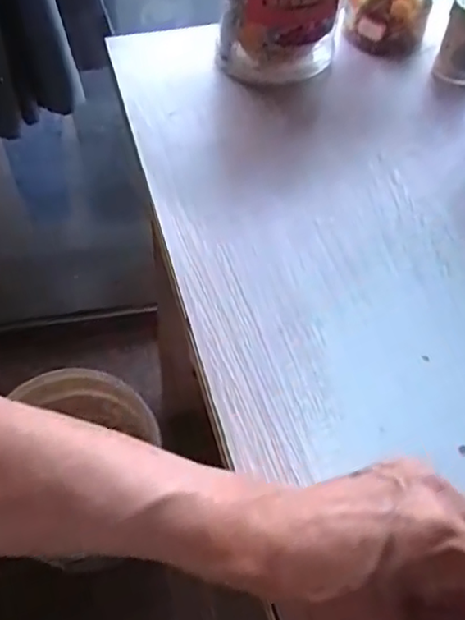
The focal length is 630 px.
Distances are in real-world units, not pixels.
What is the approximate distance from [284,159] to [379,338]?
196 millimetres

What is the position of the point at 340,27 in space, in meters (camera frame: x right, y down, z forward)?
(0.110, -0.286, 0.644)

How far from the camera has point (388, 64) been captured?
2.127 ft

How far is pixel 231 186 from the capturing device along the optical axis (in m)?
0.53

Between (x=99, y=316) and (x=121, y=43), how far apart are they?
76.2 centimetres

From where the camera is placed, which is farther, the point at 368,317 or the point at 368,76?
the point at 368,76

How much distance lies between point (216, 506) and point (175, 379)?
3.385ft

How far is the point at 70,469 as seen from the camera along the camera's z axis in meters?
0.33

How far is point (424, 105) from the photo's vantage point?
62.1 cm

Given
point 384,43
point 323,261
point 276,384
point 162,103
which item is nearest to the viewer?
point 276,384

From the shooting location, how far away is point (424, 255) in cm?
47.9

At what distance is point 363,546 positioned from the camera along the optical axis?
0.28 m

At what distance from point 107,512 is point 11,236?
1.07 metres

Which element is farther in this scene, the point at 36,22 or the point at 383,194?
the point at 36,22

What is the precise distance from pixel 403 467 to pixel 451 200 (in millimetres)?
282

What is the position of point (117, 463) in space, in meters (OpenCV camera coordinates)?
(-0.061, 0.081, 0.336)

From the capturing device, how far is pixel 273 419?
402mm

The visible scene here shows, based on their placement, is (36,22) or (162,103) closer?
(162,103)

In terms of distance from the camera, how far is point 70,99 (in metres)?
0.68

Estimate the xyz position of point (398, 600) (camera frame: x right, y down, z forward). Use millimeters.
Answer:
(73, 127, 284)

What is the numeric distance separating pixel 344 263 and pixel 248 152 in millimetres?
148

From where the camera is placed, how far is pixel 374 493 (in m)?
0.30

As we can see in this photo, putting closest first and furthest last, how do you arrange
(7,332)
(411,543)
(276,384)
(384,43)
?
(411,543) → (276,384) → (384,43) → (7,332)
